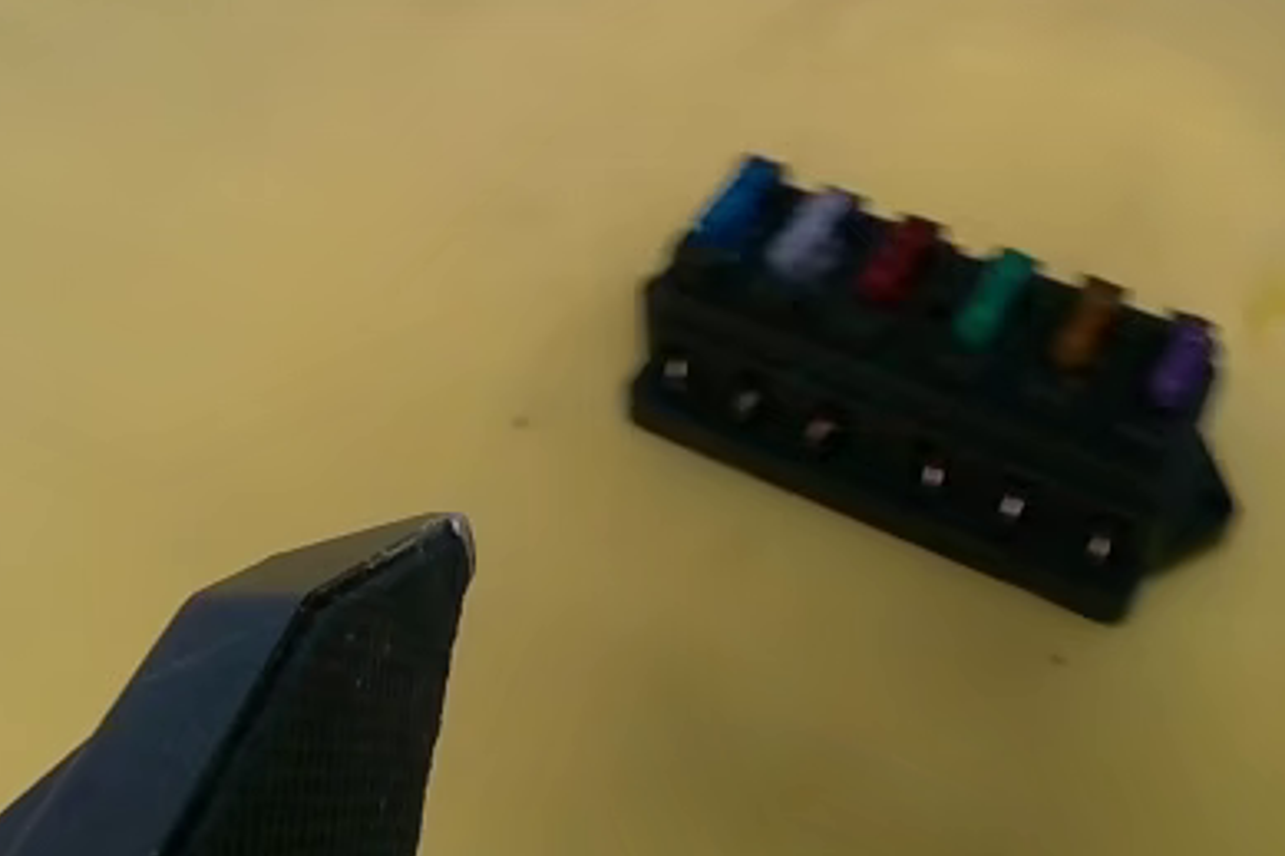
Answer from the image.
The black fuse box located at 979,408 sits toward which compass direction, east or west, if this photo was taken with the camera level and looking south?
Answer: West
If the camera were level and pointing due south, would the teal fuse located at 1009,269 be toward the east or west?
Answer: West
